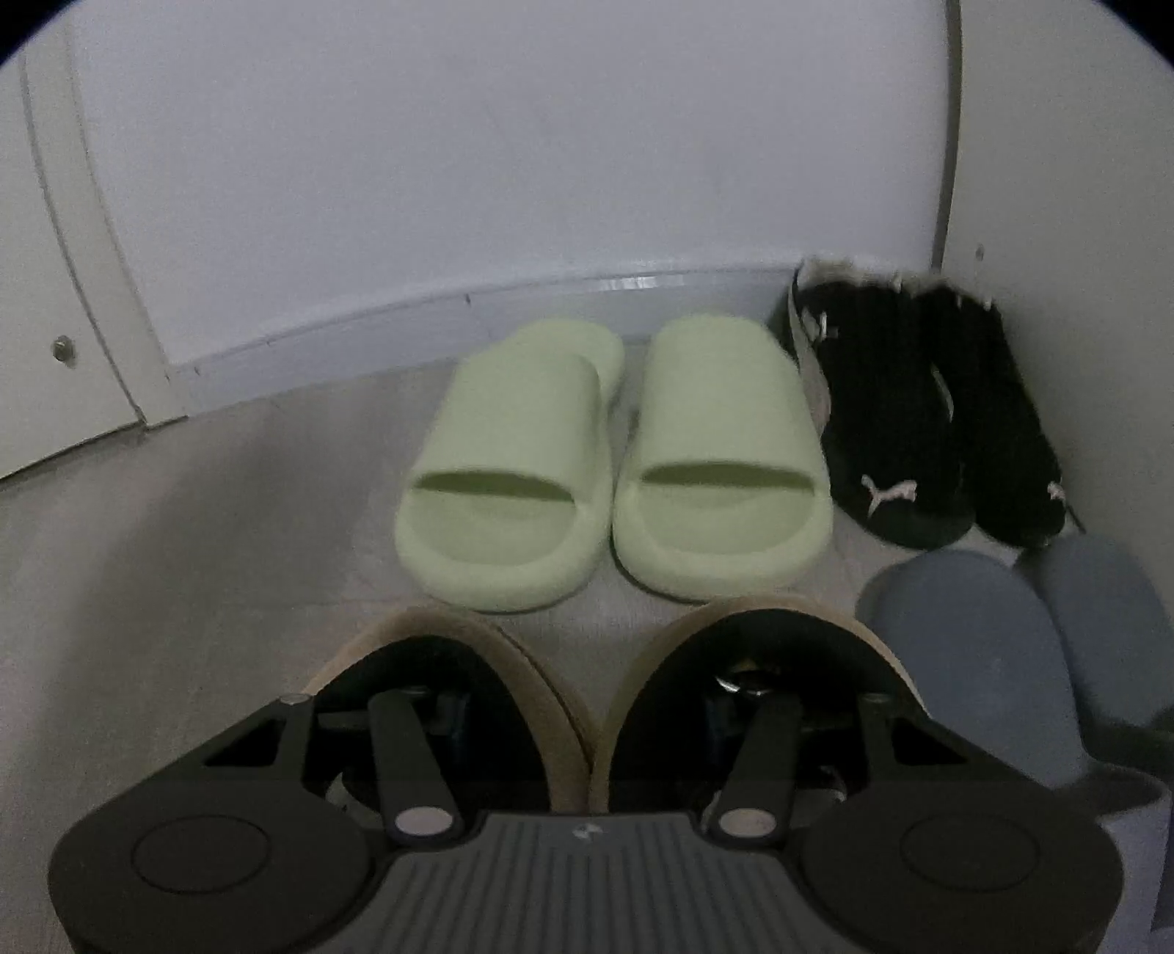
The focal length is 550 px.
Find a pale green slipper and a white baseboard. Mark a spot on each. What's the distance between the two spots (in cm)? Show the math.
Pale green slipper: pixel (723, 494), depth ≈ 26.0 cm
White baseboard: pixel (397, 336), depth ≈ 41.3 cm
Offset across the image ≈ 26.3 cm
Depth offset = 41.3 − 26.0 = 15.3 cm
Straight-line distance = √(offset across the image² + depth offset²) = √(26.3² + 15.3²) = 30.4 cm
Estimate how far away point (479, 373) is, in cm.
28.8
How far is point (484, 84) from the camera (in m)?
0.288
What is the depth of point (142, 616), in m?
0.274
